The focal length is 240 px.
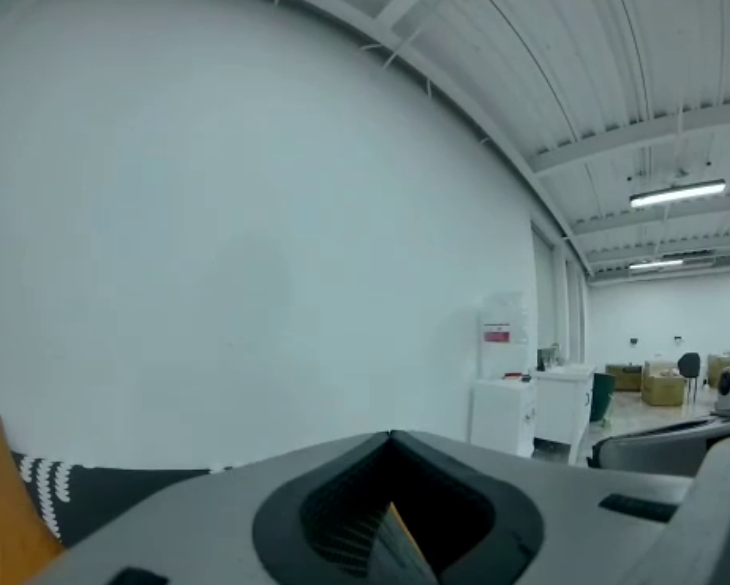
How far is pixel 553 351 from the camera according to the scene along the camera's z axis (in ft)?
6.431

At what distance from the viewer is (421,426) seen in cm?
99.6

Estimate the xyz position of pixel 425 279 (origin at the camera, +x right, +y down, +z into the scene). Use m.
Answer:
(0.295, -0.068, 1.135)

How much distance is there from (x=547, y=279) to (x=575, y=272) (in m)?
1.535

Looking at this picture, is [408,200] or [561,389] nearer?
[408,200]

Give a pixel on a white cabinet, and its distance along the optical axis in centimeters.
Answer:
(512, 410), 98.1 centimeters

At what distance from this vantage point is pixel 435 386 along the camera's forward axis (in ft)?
3.538

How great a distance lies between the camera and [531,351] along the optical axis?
1809mm

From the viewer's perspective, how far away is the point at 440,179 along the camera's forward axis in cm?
131.7

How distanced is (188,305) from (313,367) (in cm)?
42.9

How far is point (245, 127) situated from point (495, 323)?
1.458 meters

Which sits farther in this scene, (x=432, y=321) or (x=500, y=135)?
(x=500, y=135)

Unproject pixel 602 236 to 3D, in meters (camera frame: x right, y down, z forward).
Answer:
(3.983, -1.061, 2.877)

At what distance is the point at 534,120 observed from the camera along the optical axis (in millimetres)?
1519

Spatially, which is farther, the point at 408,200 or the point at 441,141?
the point at 441,141

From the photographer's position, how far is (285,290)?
774 mm

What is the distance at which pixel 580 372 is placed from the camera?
155.7cm

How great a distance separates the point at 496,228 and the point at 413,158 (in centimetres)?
90.4
